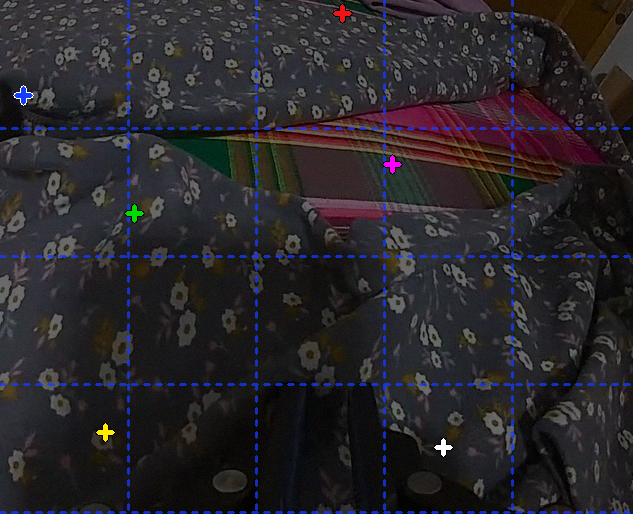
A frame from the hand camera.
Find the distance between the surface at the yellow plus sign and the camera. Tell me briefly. Maybe 10.3cm.
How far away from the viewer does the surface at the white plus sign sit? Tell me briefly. It's about 12.6cm away.
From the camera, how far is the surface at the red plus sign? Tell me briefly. About 34.8cm from the camera.
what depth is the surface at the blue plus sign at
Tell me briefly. 12.9cm or so.
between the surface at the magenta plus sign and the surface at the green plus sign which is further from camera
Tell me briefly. The surface at the magenta plus sign is the more distant one.
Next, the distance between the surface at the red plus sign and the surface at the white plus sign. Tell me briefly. Straight line: 35.5cm.
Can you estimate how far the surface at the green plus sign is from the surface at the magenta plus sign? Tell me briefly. About 13.7cm.
